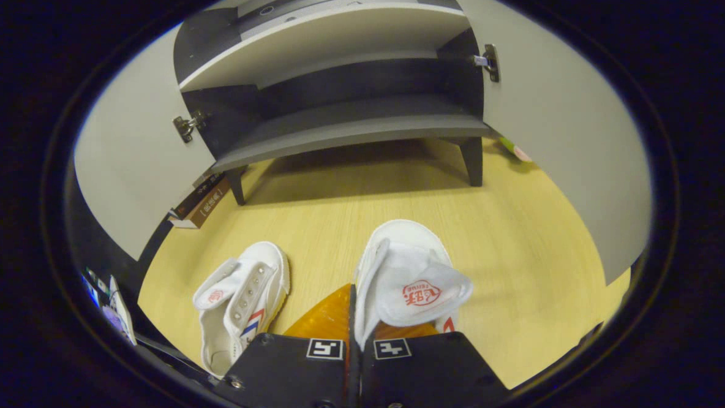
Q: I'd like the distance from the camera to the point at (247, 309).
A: Around 0.137 m.
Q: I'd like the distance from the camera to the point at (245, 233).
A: Around 0.299 m.
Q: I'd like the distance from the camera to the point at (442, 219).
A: Around 0.250 m.
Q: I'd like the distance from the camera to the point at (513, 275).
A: Around 0.161 m.
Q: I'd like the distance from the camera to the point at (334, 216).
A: Around 0.292 m.
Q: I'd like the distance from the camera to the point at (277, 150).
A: Around 0.249 m.
